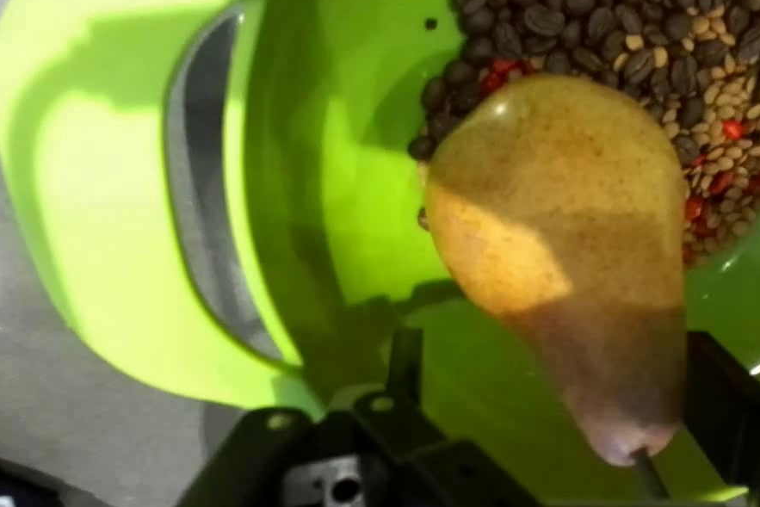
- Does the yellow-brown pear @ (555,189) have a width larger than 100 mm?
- no
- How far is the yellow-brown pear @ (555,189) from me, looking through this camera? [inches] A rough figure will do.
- 5 in from the camera.
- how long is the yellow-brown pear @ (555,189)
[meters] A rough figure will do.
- Probably 0.08 m.
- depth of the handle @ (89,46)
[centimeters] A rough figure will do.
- 10 cm.
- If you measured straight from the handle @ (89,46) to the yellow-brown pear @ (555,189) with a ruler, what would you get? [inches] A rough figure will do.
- roughly 4 in
